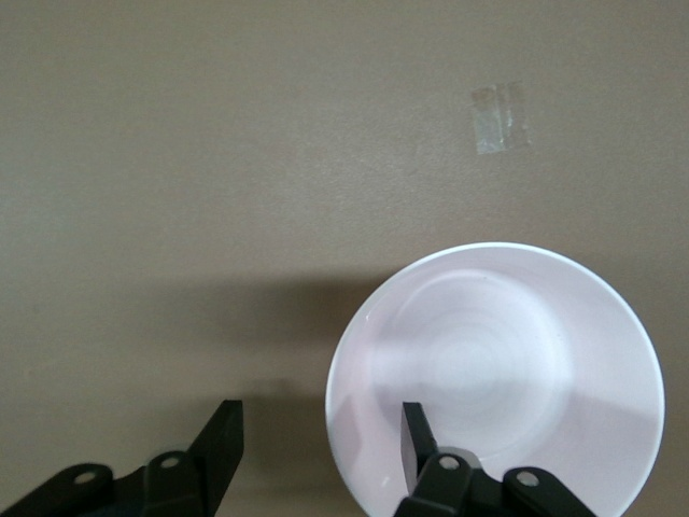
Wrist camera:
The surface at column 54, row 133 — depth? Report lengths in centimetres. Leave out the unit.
19.6

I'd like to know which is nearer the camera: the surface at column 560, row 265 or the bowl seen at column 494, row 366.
surface at column 560, row 265

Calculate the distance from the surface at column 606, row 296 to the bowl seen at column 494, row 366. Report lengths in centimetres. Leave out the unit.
5.8

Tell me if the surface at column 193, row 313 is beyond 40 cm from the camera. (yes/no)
No

